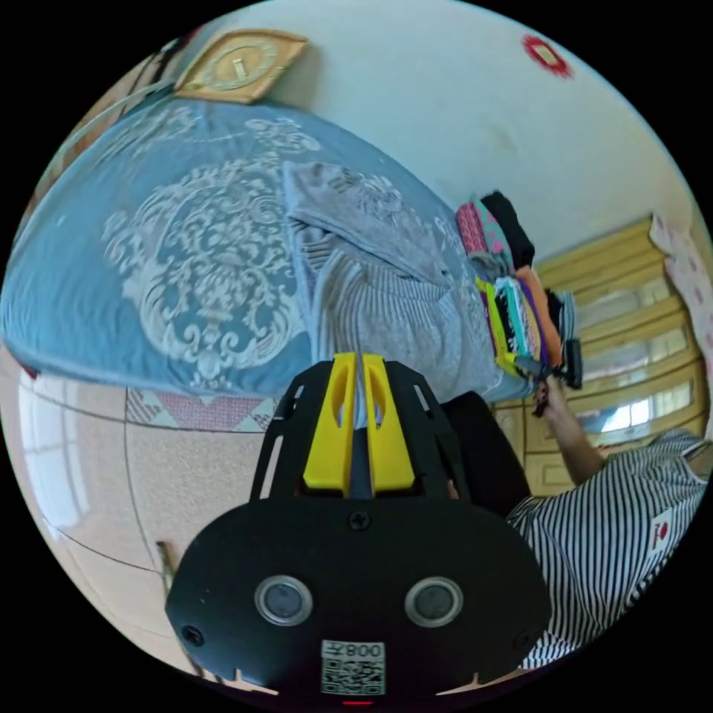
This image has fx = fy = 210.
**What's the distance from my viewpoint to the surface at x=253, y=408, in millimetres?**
about 778 mm

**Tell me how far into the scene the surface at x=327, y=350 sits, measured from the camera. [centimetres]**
about 30.2 cm

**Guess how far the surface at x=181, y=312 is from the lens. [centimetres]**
about 21.3 cm

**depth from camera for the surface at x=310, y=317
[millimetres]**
about 309 mm

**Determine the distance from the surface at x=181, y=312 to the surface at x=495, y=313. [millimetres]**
about 1046 mm

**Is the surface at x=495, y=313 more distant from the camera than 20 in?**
yes

